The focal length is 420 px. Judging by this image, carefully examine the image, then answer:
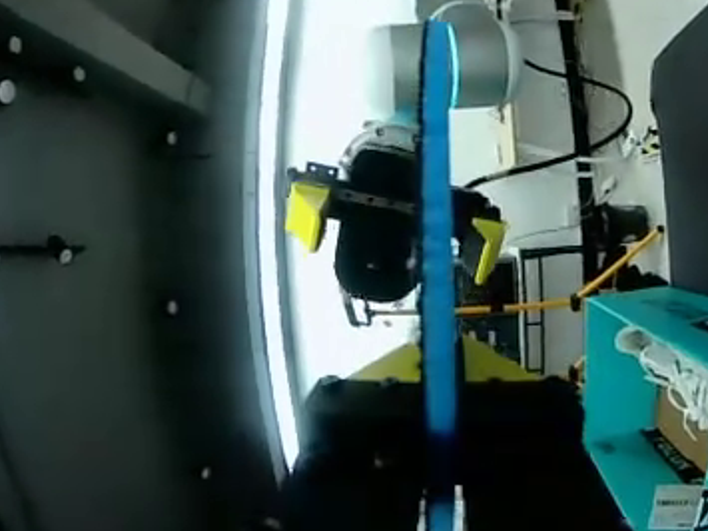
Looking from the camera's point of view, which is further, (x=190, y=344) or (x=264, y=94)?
(x=190, y=344)

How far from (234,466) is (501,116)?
381.6cm

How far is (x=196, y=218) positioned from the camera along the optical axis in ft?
11.017

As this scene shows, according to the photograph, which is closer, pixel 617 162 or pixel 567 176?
pixel 617 162

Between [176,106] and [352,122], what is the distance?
55.63 inches

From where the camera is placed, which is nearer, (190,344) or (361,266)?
(361,266)

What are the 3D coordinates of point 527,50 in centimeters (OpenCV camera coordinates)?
(139.1, -174.9, 290.6)

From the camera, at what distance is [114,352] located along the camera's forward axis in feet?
8.611

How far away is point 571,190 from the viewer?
2.863 meters

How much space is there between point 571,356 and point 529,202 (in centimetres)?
125.1

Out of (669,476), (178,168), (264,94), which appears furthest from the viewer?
(178,168)

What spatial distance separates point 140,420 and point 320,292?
1828mm

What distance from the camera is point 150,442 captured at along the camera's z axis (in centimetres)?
283.9

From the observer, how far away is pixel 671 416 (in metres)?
0.537

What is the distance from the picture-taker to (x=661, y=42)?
4.682 feet

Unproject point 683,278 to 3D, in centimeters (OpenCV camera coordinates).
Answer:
(50.6, 4.4, 51.4)

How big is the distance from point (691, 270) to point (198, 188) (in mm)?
3439

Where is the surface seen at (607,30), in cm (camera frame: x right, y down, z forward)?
(161.4, -149.7, 204.7)

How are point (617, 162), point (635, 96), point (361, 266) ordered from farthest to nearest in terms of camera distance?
point (617, 162) > point (635, 96) > point (361, 266)

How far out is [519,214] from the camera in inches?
116.83

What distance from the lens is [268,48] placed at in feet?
9.904

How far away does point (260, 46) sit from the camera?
304.6 cm

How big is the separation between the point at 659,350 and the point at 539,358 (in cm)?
277.0
